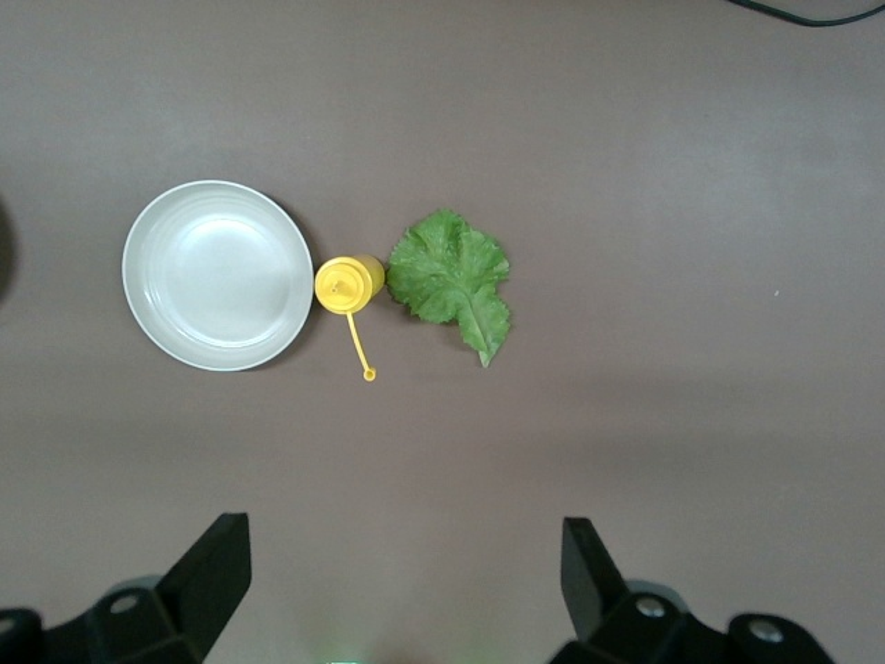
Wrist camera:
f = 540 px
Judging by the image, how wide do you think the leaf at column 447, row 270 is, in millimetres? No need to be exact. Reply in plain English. Around 144 mm across.
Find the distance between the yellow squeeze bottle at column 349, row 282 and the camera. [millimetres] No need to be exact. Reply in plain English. I'd say 429 mm.
